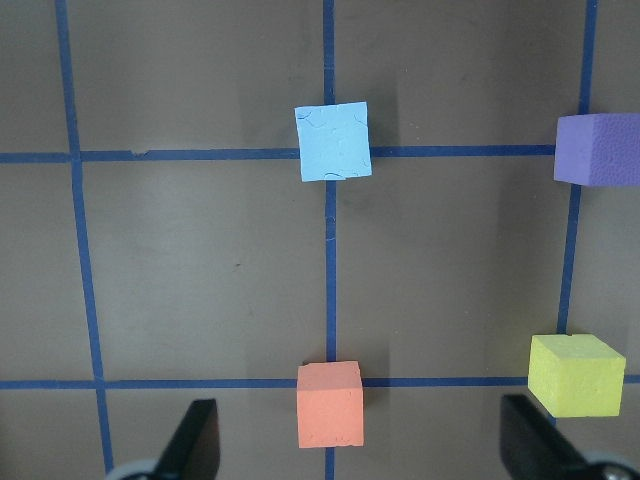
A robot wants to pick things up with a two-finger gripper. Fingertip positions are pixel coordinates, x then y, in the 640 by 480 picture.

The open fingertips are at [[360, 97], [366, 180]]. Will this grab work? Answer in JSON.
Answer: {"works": true}

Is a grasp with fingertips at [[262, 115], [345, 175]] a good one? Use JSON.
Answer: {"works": false, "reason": "finger_hits_object"}

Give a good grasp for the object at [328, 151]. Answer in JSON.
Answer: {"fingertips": [[288, 147], [377, 139]]}

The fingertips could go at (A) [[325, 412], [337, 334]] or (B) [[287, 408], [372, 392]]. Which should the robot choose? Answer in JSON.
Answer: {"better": "B", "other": "finger_hits_object"}

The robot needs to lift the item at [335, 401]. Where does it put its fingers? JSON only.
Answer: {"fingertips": [[288, 403], [370, 399]]}

